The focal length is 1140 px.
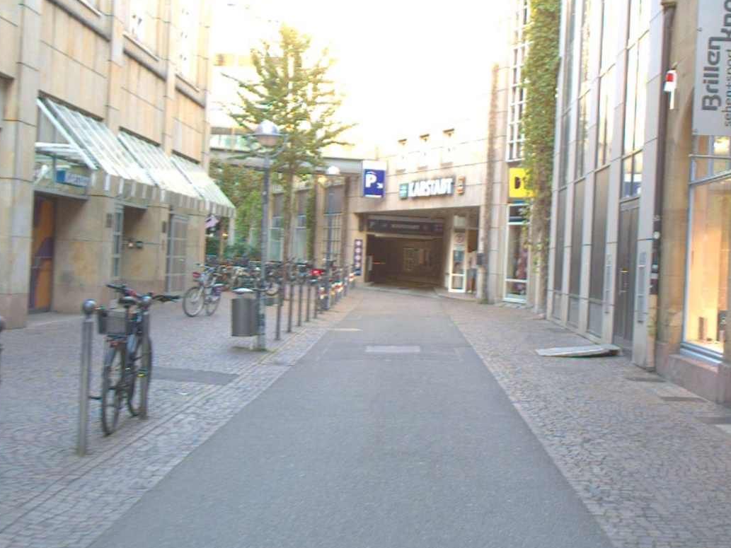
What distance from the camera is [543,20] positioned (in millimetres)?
29585

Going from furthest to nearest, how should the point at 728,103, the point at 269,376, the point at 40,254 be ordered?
the point at 40,254 > the point at 269,376 > the point at 728,103

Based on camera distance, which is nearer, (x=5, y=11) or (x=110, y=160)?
(x=5, y=11)

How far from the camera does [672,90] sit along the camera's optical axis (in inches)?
620

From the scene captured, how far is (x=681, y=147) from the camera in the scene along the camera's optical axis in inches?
613

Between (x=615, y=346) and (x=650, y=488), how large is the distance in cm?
1118

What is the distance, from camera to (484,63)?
40.2m

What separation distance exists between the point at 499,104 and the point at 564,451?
1210 inches

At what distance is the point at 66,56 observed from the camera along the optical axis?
814 inches

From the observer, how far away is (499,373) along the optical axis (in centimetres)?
1534

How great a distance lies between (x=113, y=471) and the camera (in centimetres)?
790

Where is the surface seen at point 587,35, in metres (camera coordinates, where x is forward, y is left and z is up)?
(24.59, -4.78, 4.89)

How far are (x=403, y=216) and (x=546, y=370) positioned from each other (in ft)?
123

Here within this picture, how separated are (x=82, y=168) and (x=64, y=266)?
196 cm

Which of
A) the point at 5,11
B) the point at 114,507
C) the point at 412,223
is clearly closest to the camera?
the point at 114,507

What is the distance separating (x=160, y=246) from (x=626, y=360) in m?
14.7

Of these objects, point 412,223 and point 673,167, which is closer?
point 673,167

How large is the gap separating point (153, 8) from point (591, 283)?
42.1ft

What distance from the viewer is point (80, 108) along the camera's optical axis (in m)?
21.8

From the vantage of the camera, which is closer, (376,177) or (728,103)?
(728,103)

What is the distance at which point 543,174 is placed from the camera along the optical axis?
2989 cm

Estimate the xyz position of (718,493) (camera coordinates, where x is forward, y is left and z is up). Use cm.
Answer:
(769, -235, -139)

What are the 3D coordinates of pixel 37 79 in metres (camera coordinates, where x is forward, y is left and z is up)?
(18.92, 5.49, 3.10)
